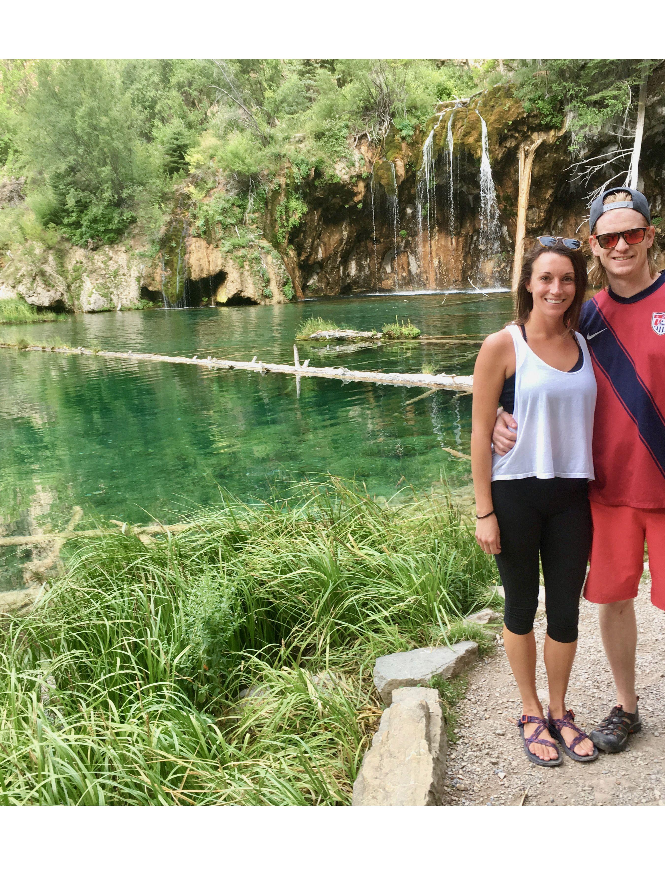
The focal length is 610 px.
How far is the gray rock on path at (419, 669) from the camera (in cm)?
218.6
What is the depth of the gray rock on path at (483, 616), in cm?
259.2
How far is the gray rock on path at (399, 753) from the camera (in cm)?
170.6
